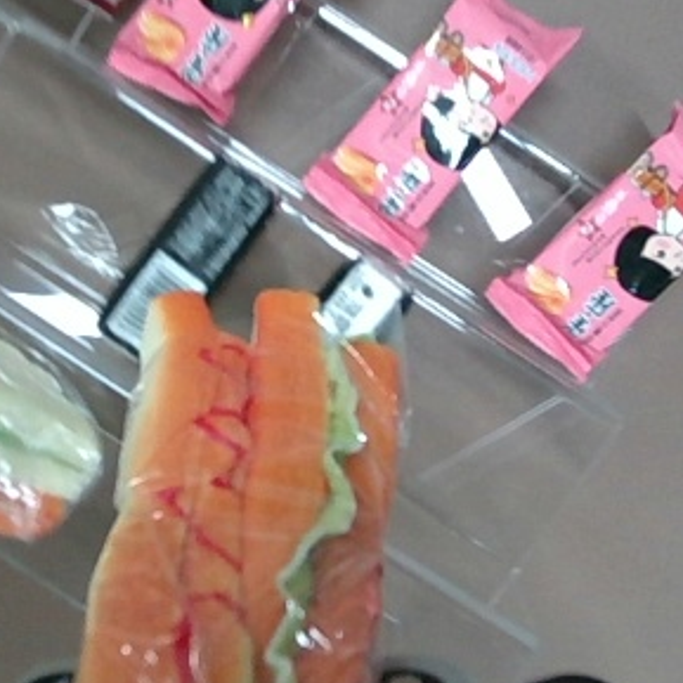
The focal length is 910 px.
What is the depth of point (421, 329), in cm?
44.9
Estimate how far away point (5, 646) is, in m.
0.47
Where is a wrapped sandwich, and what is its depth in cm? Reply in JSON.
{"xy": [242, 558], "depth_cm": 12.4}
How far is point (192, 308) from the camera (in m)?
0.18
